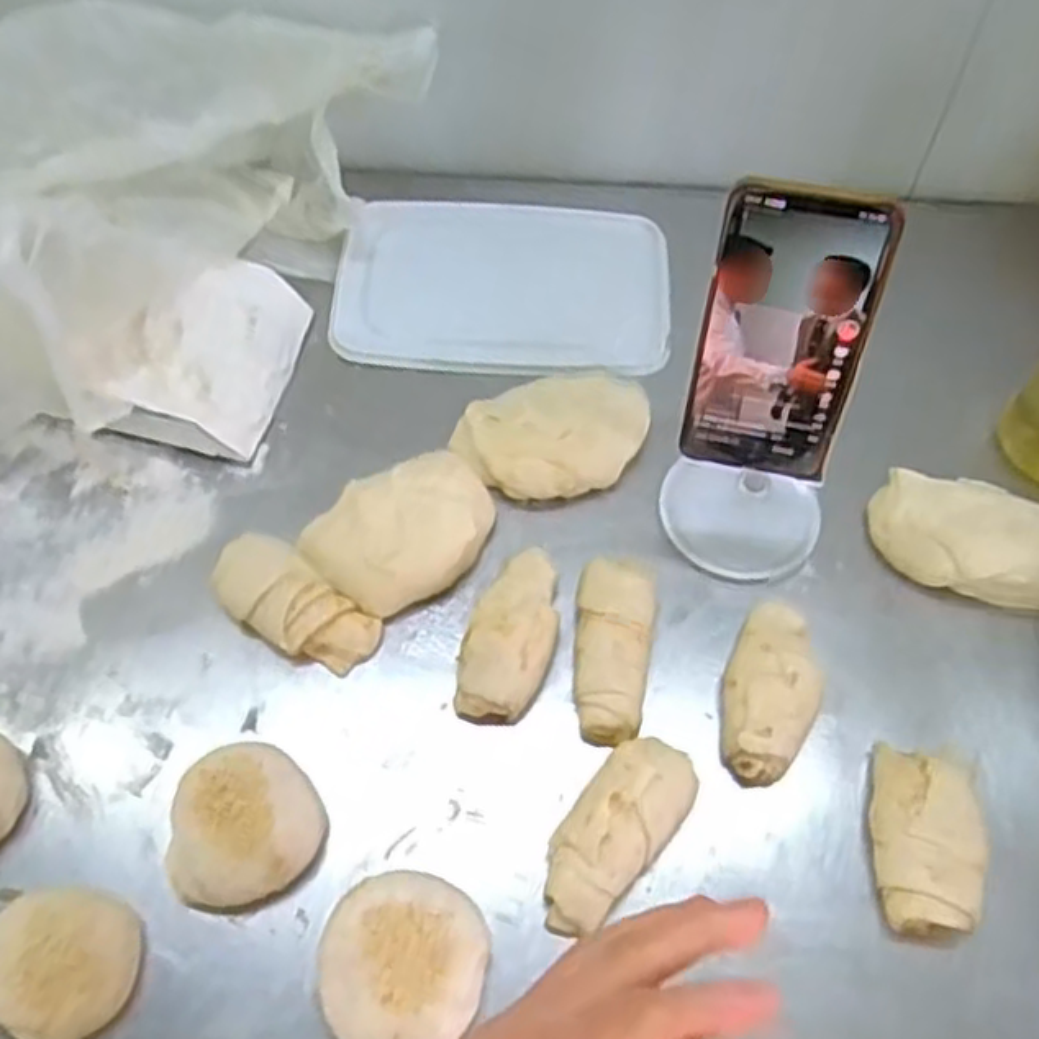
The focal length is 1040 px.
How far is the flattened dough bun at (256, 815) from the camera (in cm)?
53.1
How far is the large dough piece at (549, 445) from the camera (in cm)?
64.2
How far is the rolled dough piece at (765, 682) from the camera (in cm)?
56.5
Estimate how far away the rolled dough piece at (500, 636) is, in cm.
58.2
